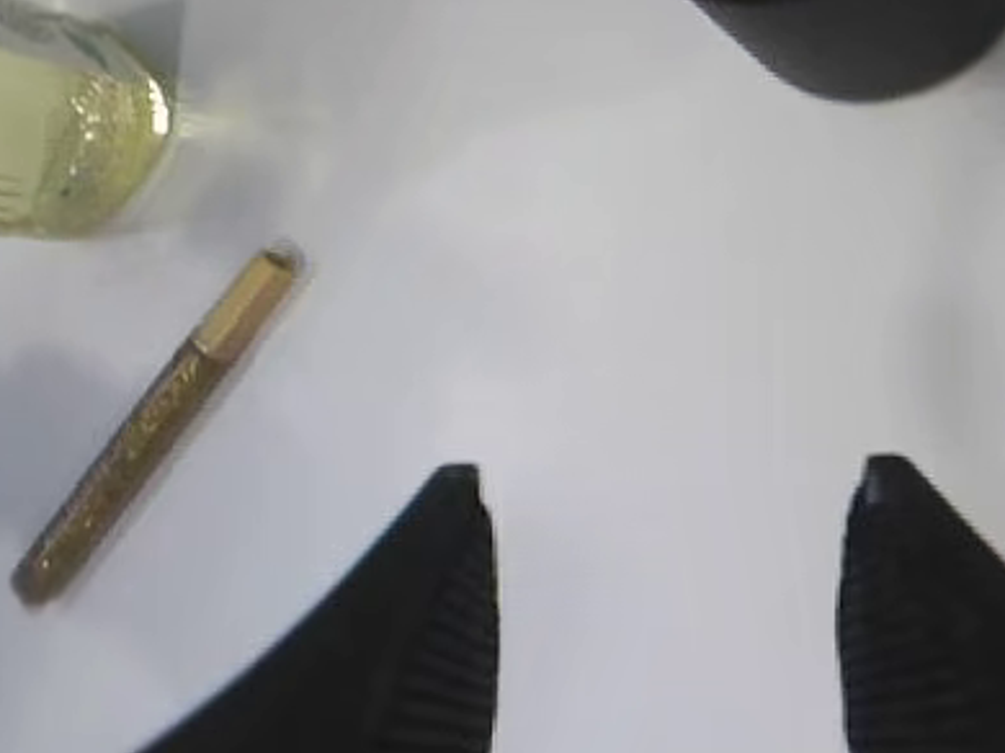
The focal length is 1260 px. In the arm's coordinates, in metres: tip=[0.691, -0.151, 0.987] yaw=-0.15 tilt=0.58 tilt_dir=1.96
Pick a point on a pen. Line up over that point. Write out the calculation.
Pen: at (240, 315)
Going straight down, the gripper lands at: (905, 382)
Error right in the picture: about -0.185 m
Error up in the picture: about 0.017 m
Picture right, in the arm's axes = (cos(yaw), sin(yaw)) = (cos(-0.15), sin(-0.15)) = (0.989, -0.149)
Picture up, in the arm's axes = (-sin(yaw), cos(yaw)) = (0.149, 0.989)
Move = error right * picture right + error up * picture up = -0.185 * (0.989, -0.149) + 0.017 * (0.149, 0.989) = (-0.180, 0.044) m
New position = tip + move = (0.691, -0.151) + (-0.180, 0.044) = (0.511, -0.107) m
Distance to move = sqrt((-0.180)^2 + 0.044^2) = 0.185 m
Already lined up (within 0.02 m)? 0.185 >= 0.02, so no
